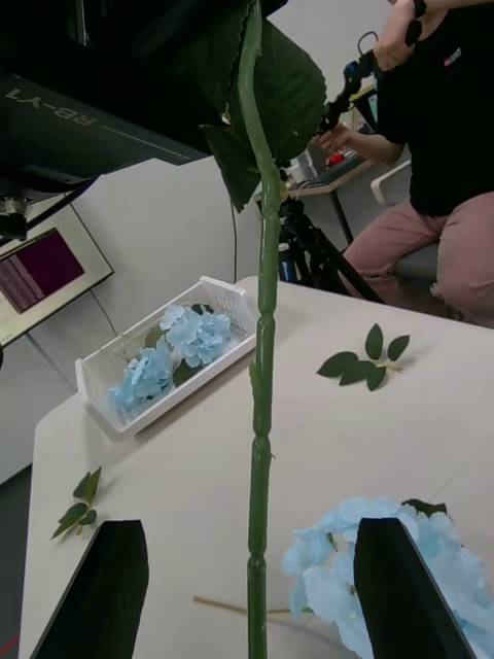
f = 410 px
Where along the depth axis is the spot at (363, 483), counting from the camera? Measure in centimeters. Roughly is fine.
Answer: 45cm
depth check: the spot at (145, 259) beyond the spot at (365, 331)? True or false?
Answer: True
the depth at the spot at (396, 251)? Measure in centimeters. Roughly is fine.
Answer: 148cm
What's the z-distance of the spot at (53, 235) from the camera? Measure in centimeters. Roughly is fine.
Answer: 211cm
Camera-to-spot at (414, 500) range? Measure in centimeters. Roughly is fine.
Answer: 40cm
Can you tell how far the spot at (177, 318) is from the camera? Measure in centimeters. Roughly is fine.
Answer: 83cm
